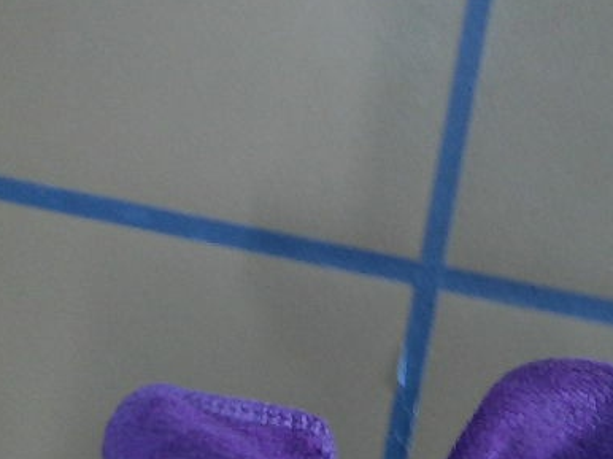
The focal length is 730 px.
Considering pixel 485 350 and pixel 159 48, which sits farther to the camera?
pixel 159 48

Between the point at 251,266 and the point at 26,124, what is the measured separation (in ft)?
0.386

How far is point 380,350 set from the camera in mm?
304

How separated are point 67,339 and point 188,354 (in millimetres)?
52

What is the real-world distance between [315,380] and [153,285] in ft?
0.263

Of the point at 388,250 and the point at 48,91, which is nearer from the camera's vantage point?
the point at 388,250

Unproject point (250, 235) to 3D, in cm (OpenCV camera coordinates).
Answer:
(-2.4, 0.3, 31.7)

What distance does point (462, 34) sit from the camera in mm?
323

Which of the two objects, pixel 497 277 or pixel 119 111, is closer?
pixel 497 277

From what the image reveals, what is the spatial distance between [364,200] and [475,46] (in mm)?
83

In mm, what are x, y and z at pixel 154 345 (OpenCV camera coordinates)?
(-64, 49, 312)

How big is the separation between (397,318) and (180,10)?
166 mm

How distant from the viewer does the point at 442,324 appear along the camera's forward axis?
0.304 m

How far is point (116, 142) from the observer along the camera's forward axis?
328 millimetres

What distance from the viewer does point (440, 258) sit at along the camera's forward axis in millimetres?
308

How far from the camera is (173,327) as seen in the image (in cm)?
31.3

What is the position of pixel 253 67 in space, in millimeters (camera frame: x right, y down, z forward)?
(-23, -70, 329)

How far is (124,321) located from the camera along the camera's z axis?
1.034 ft

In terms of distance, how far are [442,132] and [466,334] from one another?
0.286 feet

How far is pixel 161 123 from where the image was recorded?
32.8 centimetres

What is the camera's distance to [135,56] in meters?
0.334
